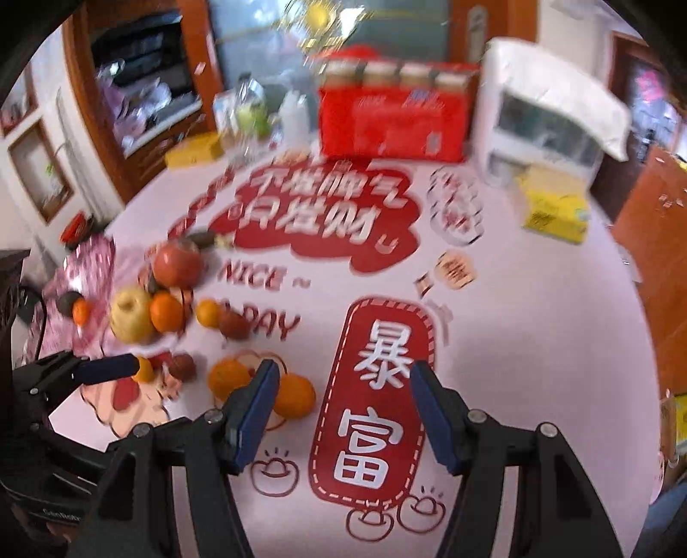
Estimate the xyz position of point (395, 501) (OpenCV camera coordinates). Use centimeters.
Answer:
(4.2, 17.2, 16.6)

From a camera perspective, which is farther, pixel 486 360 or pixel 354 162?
pixel 354 162

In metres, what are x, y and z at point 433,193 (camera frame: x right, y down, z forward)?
(0.147, -0.169, 0.395)

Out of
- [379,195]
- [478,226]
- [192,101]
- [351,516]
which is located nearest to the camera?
[351,516]

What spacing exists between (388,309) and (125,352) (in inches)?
13.48

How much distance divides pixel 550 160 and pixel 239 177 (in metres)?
0.592

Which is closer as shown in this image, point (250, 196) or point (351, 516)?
point (351, 516)

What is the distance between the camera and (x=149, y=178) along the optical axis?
108.5 cm

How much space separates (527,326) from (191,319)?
15.65 inches

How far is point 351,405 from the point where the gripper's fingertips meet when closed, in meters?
0.109

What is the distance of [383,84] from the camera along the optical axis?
13.41 inches

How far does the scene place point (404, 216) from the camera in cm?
36.0

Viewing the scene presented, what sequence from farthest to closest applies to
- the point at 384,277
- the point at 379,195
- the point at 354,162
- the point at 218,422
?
the point at 354,162
the point at 379,195
the point at 384,277
the point at 218,422

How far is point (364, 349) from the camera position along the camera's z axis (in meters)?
0.250

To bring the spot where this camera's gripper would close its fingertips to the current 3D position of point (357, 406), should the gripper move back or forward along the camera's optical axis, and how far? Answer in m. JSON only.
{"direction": "forward", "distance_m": 0.090}

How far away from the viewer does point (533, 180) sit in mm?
317

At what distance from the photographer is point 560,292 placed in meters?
0.273

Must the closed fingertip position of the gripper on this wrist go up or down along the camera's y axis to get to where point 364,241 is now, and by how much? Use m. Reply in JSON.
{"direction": "up", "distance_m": 0.107}

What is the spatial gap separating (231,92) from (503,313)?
817 millimetres

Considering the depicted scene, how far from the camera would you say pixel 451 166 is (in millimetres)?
451

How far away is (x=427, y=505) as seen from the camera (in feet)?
0.528

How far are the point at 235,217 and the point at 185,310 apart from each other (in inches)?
6.93

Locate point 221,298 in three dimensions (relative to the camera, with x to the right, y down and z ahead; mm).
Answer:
(-148, 3, 294)

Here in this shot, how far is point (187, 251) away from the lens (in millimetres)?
275

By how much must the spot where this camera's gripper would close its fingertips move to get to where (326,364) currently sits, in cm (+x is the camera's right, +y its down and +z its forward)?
(-1.8, 2.9, 11.5)

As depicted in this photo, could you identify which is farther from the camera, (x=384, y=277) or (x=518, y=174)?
(x=518, y=174)

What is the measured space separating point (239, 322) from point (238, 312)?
38mm
